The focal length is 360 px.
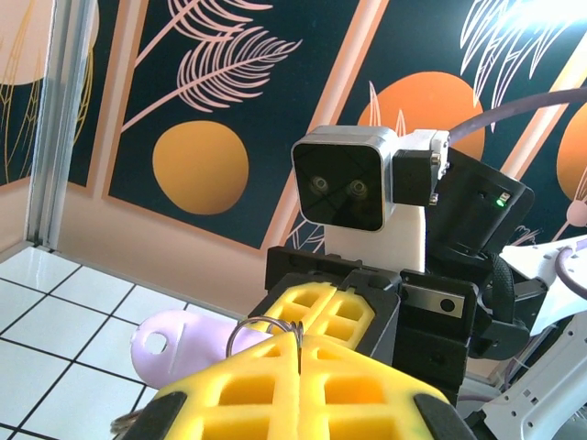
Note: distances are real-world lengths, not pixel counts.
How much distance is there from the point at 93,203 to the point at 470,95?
71.3 cm

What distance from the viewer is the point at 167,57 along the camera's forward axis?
595 mm

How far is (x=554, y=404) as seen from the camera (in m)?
0.399

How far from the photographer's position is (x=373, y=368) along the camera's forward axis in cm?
7.3

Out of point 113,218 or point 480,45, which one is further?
point 113,218

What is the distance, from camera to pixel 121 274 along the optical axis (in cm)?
68.9

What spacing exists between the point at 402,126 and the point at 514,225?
0.426m

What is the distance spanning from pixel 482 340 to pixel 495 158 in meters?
0.497

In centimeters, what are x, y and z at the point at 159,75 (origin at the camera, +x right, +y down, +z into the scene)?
(-22.3, -24.7, 60.7)

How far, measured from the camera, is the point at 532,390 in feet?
1.374

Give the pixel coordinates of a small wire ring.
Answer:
(263,323)

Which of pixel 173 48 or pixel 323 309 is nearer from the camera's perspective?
pixel 323 309

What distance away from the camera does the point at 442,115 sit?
61.8 cm

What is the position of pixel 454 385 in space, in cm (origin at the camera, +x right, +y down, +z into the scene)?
(7.2, 7.2, 15.8)

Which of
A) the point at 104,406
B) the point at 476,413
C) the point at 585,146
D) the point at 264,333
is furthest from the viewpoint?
the point at 585,146

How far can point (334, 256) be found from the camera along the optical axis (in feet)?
0.621

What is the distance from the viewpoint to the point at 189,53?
59.3 cm
